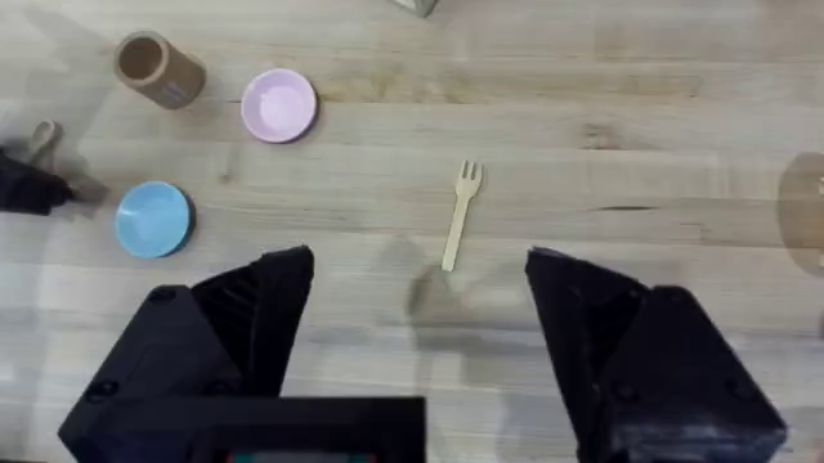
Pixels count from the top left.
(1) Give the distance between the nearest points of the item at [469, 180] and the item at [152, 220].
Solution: 25.7cm.
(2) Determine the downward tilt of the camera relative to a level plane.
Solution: 81°.
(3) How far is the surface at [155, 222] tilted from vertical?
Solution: 89°.
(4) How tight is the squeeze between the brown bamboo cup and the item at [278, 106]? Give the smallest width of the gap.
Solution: 4.8cm.
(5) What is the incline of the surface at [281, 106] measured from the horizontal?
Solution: 3°.
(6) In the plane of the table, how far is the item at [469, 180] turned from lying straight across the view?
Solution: 78°.
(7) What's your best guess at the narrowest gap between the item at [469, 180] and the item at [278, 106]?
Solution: 15.7cm.
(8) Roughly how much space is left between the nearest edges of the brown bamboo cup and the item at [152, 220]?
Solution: 7.6cm.
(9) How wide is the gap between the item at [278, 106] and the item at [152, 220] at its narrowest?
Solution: 9.5cm.
